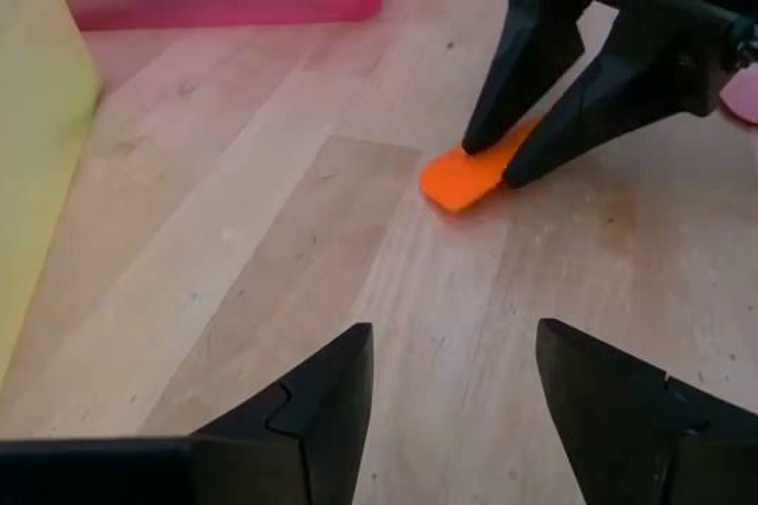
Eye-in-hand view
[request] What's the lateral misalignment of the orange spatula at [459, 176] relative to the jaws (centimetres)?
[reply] right 1.1
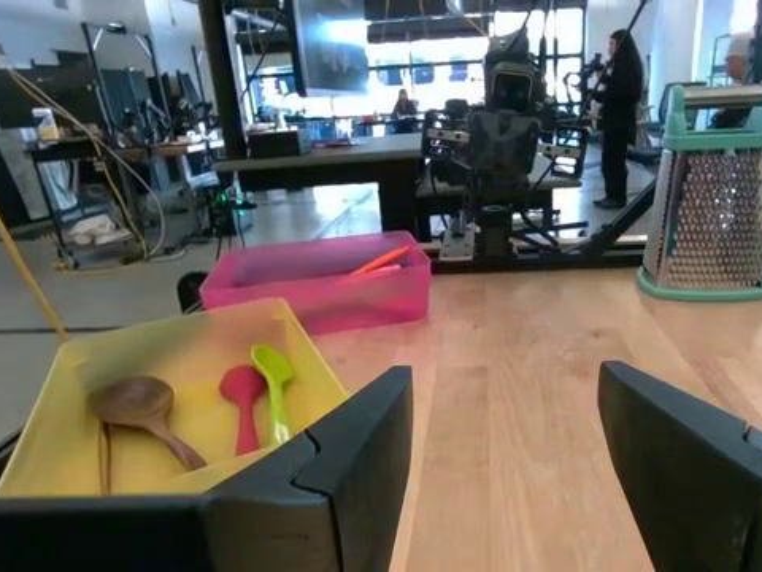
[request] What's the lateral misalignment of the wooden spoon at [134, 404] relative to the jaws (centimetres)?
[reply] left 27.9
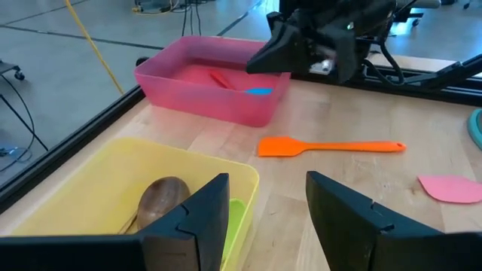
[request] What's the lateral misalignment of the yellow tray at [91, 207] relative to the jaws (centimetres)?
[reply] left 18.0
